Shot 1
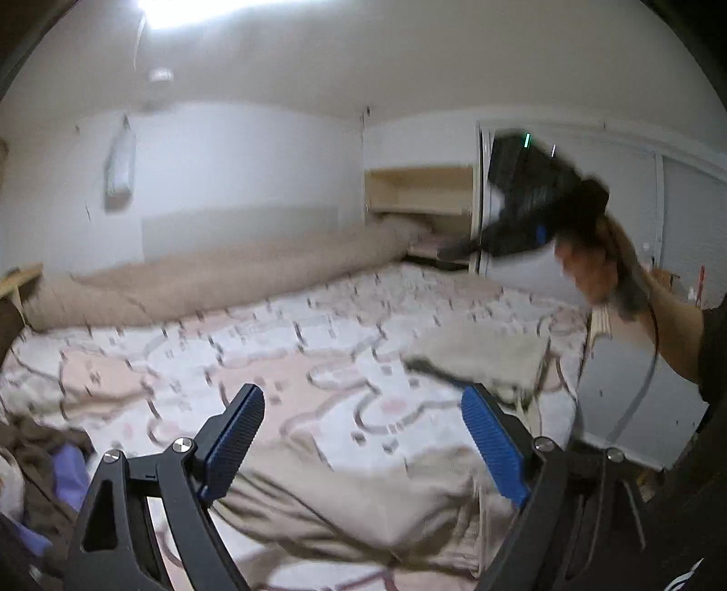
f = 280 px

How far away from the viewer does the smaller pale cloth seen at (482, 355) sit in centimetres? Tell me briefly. That's 61.8 cm.
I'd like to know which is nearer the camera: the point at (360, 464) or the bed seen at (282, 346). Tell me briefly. Looks like the point at (360, 464).
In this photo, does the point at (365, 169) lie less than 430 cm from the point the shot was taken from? Yes
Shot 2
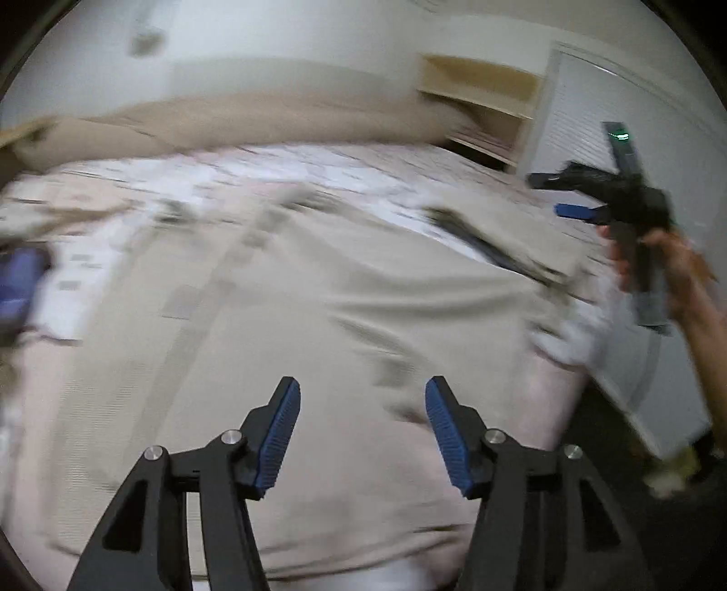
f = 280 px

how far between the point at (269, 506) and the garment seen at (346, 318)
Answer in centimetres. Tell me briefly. 18.4 cm
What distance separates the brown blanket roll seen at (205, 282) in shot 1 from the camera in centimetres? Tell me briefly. That's 95.8 cm.
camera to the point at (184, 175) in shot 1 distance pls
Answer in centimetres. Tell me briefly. About 99.4 cm.
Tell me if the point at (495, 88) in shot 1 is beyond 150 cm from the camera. No
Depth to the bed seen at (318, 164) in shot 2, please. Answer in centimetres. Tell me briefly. About 73.9 cm from the camera.
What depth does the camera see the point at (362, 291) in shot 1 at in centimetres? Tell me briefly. I'd estimate 124.7 cm.
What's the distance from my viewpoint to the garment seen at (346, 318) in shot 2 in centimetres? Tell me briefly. 27.6 cm.
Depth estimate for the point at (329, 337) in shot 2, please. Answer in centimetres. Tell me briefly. Close to 26.1 cm.
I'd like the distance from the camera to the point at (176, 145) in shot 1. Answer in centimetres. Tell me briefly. The camera is 90.7 cm from the point at (176, 145) in shot 1.
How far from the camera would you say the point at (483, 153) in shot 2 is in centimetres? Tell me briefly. I'd say 121.5 cm.
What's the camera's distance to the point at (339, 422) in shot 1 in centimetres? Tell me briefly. Roughly 48.6 cm.
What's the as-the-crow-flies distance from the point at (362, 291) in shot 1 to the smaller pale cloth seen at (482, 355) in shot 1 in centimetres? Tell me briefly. Looks like 71.7 cm.
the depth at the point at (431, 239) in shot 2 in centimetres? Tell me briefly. I'd estimate 45.4 cm.
